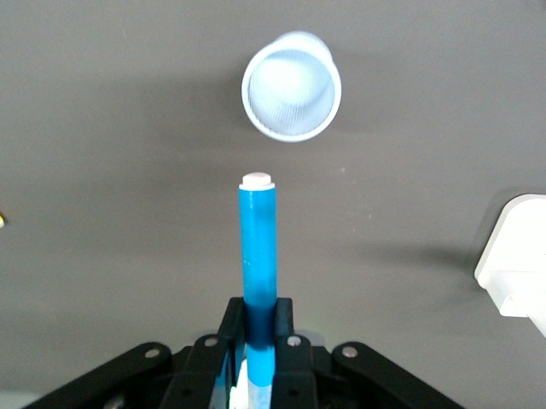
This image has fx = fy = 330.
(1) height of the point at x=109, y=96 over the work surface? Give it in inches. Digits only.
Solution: 0.0
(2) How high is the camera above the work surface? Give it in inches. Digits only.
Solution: 15.9
